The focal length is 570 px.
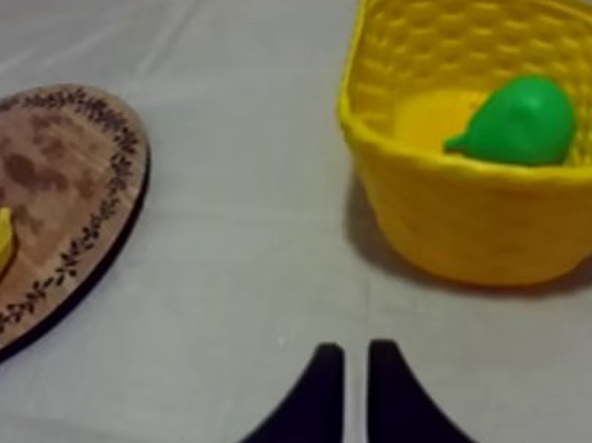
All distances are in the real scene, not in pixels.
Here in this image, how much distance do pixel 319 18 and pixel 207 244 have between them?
0.966ft

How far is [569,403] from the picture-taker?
25.2 cm

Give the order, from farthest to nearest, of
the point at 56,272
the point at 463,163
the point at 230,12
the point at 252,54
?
the point at 230,12, the point at 252,54, the point at 56,272, the point at 463,163

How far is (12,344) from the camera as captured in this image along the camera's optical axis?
0.991ft

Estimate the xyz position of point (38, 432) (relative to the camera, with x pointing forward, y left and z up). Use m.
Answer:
(0.271, 0.144, -0.112)

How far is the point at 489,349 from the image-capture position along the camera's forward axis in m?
0.28

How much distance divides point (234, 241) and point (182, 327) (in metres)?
0.07

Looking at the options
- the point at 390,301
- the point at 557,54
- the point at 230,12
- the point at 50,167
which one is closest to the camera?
the point at 390,301

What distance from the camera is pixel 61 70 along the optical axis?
0.52 meters

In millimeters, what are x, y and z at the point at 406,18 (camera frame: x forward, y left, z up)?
(379, -76, 146)

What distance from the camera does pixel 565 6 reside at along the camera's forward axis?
351 millimetres

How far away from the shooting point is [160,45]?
0.53m

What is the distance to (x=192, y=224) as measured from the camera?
1.191 feet

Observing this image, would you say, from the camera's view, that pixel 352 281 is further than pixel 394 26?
No

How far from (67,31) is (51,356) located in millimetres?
424

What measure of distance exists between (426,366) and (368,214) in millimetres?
111

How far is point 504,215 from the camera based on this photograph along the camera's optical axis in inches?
9.63

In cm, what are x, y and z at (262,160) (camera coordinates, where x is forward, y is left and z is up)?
(39.8, 2.4, 4.3)

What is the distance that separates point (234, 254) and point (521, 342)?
0.17 metres

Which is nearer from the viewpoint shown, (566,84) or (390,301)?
(390,301)

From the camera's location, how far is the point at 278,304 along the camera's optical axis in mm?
314

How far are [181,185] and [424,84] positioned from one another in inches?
7.66

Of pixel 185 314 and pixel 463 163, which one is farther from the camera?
pixel 185 314
